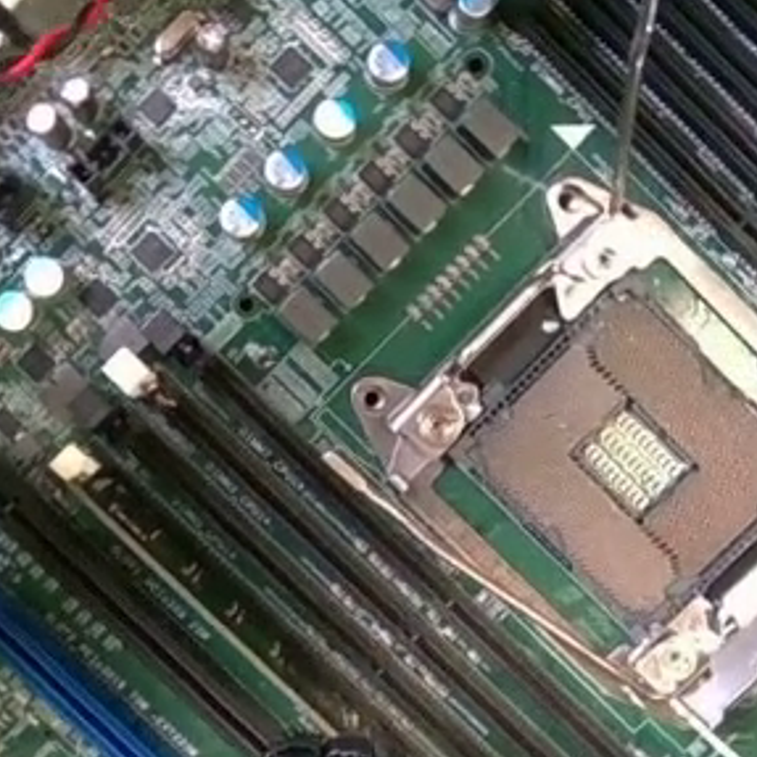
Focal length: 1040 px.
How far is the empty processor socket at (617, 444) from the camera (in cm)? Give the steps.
Real size ≈ 5.7 cm
Edges: (536, 363), (730, 557)
Size in the image = √((730 - 536)² + (557 - 363)²) = 274 px
Distance = focal length × real size / size in the image = 1040 × 5.7 / 274 = 21.6 cm
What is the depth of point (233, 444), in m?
0.21
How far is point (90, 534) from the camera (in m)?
0.22
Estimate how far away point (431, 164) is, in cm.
20.3
